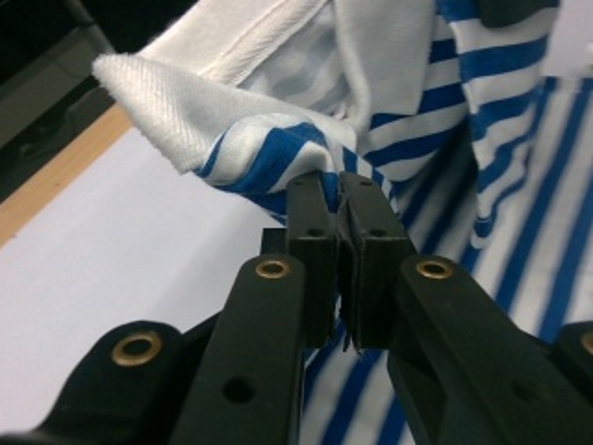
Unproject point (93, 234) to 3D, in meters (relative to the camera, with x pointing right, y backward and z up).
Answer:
(-0.140, -0.278, -0.008)

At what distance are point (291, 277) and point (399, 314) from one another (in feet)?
0.07

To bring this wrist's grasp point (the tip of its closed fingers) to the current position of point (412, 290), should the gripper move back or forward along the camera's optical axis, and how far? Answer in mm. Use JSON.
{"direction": "back", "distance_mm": 44}

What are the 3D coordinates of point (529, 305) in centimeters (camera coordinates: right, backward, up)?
(9.3, -15.8, -3.3)

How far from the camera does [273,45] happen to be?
12.4 cm

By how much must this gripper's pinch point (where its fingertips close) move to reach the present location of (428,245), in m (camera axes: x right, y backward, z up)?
(0.052, -0.078, -0.009)

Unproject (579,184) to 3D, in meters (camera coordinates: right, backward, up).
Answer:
(0.134, -0.187, 0.018)

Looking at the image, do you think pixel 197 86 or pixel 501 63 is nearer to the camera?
pixel 197 86

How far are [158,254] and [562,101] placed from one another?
0.25 m

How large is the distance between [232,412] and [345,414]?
12.7 cm

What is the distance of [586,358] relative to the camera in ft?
0.18

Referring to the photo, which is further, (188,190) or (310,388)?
(188,190)

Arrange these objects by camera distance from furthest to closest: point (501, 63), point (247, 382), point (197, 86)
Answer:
1. point (501, 63)
2. point (197, 86)
3. point (247, 382)

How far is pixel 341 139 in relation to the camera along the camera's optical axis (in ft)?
0.42

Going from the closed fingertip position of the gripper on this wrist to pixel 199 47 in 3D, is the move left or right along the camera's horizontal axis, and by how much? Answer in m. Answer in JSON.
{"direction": "left", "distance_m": 0.040}

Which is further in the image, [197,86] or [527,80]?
[527,80]

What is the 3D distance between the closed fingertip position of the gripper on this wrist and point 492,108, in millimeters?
77

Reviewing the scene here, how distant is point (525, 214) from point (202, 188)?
19.3 cm

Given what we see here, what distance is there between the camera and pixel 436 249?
0.614 ft

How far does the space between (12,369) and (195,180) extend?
6.05 inches

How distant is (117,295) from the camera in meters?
0.24

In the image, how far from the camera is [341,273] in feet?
0.30

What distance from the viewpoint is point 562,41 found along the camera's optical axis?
0.857 feet

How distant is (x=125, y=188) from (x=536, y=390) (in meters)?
0.30

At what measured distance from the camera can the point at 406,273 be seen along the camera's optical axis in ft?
0.23

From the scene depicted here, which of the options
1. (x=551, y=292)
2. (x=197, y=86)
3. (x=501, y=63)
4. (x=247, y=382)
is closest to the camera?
(x=247, y=382)

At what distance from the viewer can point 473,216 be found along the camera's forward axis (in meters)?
0.19
